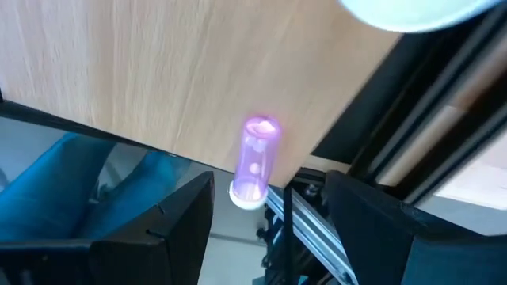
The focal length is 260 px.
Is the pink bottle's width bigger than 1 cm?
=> yes
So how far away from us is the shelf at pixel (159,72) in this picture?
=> 14.7 cm
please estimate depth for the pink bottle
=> 17.2 cm
